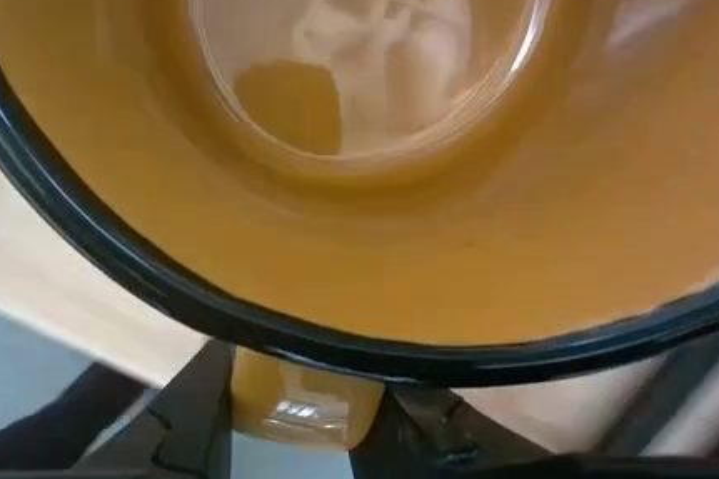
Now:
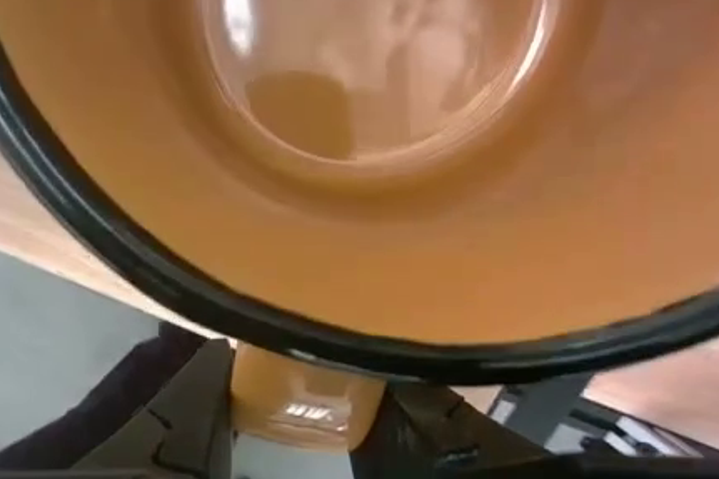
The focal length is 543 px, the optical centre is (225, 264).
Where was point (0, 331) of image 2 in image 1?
out of view
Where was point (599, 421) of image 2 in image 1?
hidden
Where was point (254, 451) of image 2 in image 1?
hidden
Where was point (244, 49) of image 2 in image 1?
hidden
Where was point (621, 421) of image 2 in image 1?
hidden
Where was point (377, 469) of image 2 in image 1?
on the gripper
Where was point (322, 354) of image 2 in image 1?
on the gripper
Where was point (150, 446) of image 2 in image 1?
on the gripper
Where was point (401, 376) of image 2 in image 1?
on the gripper
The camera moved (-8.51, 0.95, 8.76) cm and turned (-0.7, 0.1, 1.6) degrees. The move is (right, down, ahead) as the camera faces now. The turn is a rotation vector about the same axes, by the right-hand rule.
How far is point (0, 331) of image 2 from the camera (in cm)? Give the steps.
Match in image 1: out of view, so can't triangulate
Depth by eye ≈ 162.3 cm
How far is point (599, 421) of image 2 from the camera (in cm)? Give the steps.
Match in image 1: hidden, so can't triangulate
Depth by eye ≈ 31.4 cm
